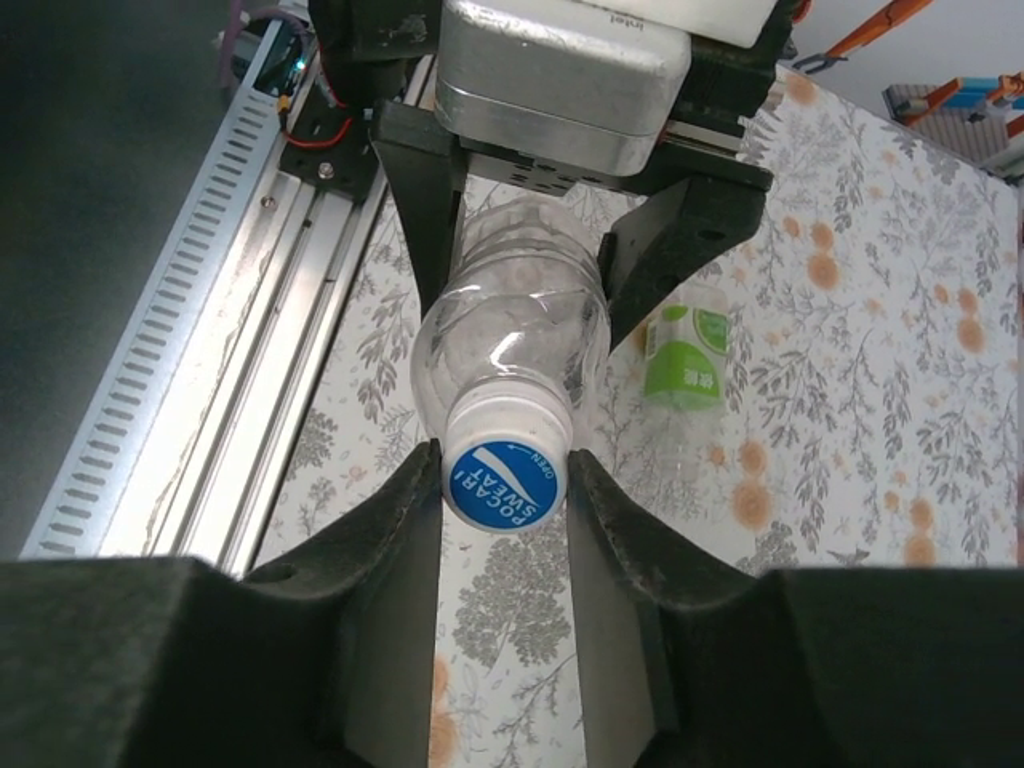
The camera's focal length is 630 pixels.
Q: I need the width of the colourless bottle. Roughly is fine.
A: 56 mm
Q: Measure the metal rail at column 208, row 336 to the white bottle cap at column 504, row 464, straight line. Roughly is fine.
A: 381 mm
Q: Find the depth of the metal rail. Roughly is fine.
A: 446 mm
